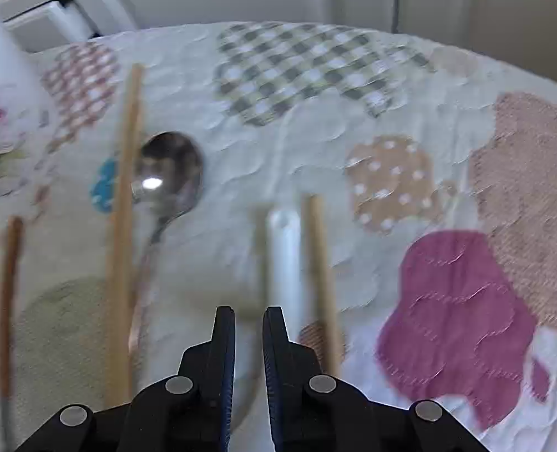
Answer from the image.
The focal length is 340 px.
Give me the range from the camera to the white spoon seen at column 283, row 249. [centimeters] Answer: roughly 14.7 centimeters
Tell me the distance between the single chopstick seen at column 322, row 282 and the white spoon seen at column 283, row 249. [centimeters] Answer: roughly 2.2 centimeters
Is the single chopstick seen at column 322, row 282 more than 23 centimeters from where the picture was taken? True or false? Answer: false
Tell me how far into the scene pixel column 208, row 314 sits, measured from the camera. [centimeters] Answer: roughly 14.2 centimeters
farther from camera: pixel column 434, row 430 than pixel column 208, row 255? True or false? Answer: false
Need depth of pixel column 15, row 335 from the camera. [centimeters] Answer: roughly 15.1 centimeters
